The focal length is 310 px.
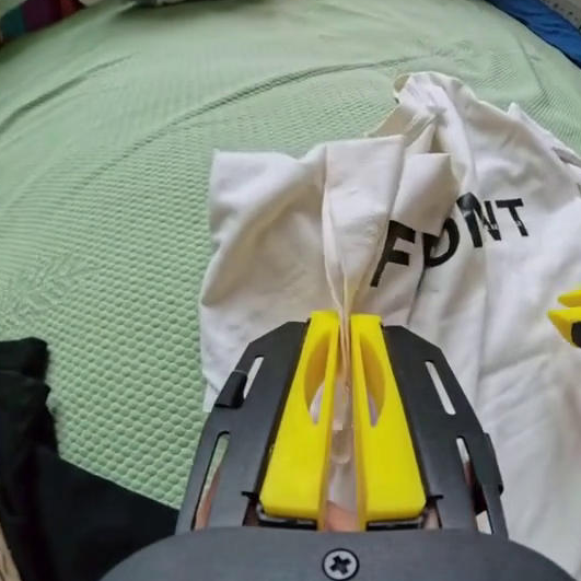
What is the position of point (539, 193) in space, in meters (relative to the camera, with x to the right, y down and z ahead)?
(0.242, -0.109, 0.234)

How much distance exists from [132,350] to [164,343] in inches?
0.88

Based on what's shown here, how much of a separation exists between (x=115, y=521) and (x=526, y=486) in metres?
0.279

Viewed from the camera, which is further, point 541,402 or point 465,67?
point 465,67

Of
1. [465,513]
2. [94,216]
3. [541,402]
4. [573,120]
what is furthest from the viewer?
[573,120]

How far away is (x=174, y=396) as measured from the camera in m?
0.173

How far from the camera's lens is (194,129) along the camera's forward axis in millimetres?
278

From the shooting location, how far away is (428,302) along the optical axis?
19.0 centimetres

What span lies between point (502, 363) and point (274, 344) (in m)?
0.182

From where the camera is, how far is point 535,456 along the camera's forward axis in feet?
0.505

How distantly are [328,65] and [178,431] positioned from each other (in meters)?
0.440

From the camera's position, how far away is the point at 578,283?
202 millimetres

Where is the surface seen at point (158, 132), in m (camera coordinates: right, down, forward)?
(-0.137, -0.160, 0.281)

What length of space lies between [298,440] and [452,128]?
0.281 metres

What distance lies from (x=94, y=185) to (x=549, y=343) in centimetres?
42.2

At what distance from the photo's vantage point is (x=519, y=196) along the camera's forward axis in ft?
0.789

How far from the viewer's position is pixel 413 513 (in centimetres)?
5.2

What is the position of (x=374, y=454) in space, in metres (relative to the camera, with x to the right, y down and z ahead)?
(0.020, 0.040, 0.066)

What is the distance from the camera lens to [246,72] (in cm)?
33.7

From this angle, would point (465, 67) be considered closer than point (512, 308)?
No

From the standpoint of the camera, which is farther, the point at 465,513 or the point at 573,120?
the point at 573,120

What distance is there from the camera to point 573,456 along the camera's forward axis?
0.481 feet

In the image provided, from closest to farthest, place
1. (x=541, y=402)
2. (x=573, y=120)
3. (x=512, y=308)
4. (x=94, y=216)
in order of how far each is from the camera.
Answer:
1. (x=541, y=402)
2. (x=512, y=308)
3. (x=94, y=216)
4. (x=573, y=120)
